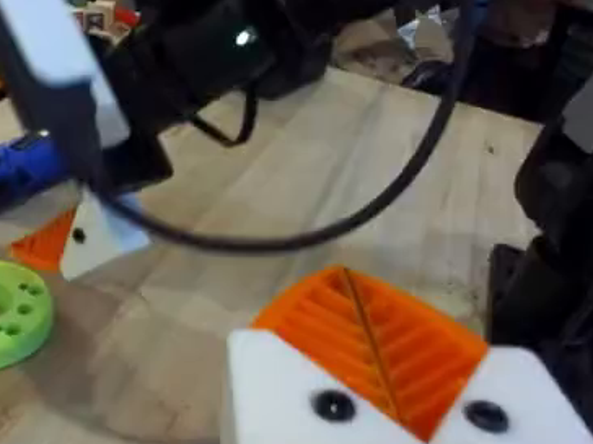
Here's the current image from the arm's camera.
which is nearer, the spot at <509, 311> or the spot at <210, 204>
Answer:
spot at <509, 311>
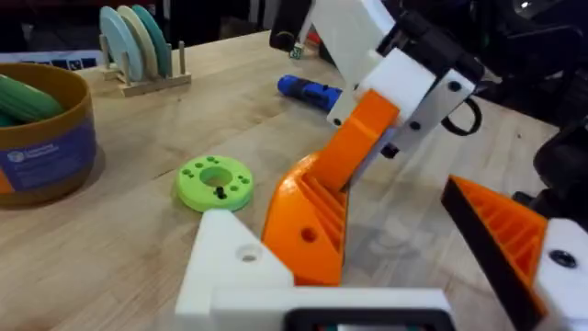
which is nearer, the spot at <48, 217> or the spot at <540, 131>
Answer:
spot at <48, 217>
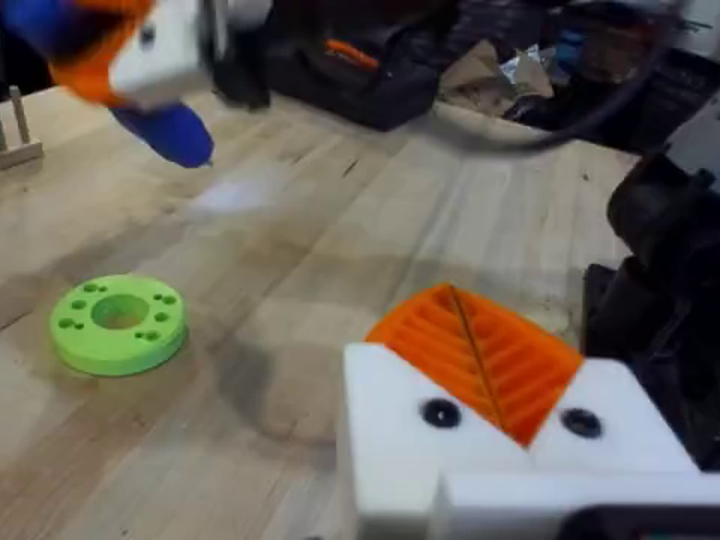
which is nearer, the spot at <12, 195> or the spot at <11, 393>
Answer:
spot at <11, 393>
